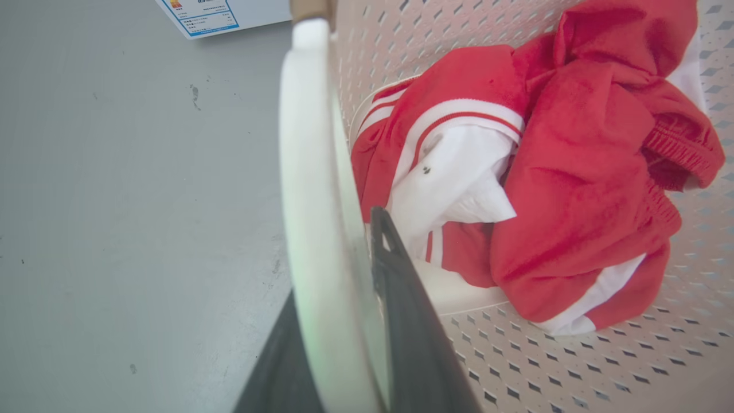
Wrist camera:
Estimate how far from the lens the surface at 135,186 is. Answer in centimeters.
It's 41.6 cm away.
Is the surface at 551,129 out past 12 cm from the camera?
Yes.
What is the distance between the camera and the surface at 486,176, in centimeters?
18.7 cm.
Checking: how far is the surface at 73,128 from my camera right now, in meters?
Roughly 0.417 m from the viewpoint.
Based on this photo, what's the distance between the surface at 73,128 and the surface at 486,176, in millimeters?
The distance is about 593 mm.
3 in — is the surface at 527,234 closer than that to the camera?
No.
